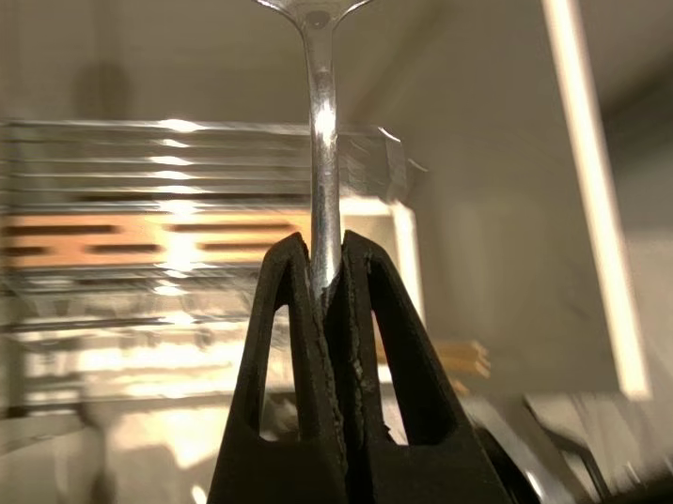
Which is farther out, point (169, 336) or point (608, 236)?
Point (169, 336)
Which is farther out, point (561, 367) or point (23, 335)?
Point (23, 335)
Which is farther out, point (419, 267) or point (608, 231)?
Point (419, 267)
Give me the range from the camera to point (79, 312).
20.2 in
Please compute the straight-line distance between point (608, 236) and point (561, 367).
3.6 in
